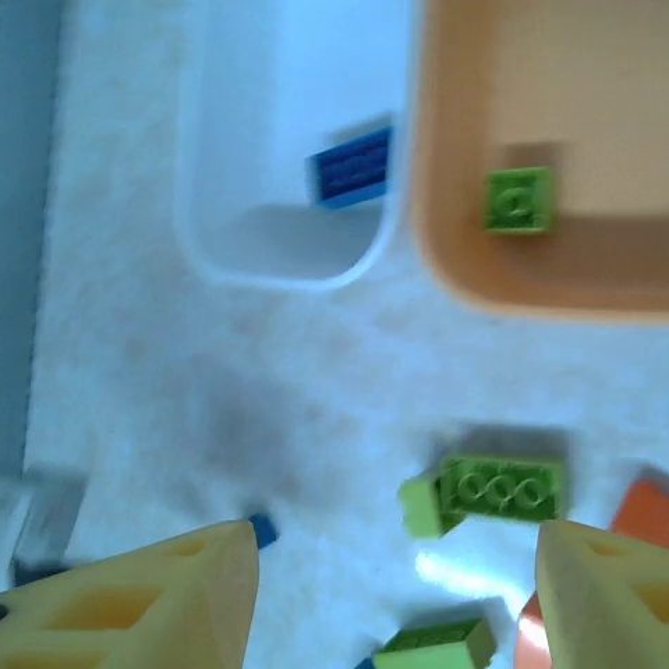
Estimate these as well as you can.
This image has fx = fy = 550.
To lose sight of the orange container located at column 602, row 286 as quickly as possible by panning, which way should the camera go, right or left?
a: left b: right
a
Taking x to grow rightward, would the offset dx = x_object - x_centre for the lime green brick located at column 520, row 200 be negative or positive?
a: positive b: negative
a
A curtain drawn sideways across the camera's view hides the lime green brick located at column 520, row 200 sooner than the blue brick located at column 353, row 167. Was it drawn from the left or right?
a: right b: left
a
